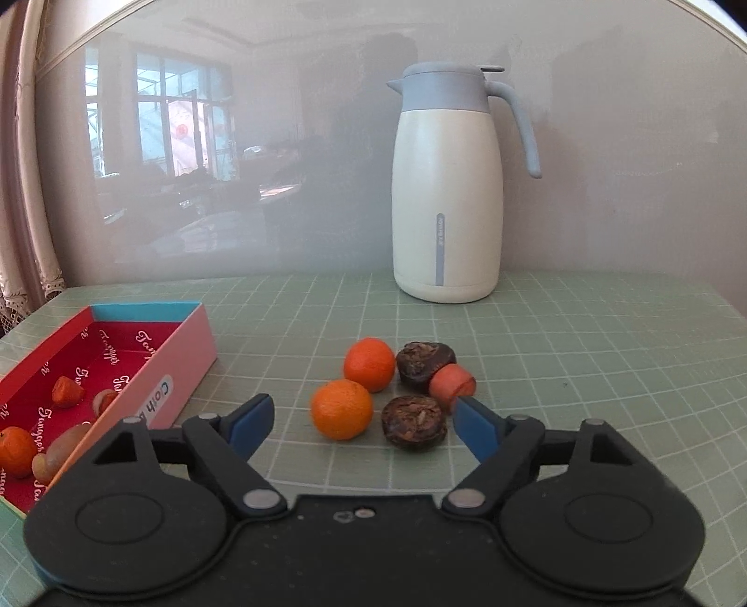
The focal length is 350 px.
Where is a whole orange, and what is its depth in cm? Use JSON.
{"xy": [341, 405], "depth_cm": 20.2}
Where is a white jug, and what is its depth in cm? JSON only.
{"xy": [447, 173], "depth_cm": 32.0}
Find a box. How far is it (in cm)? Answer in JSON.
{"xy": [117, 334], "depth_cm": 31.1}
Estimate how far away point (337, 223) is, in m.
0.481
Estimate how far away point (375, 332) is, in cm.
33.9
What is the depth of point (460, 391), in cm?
22.0
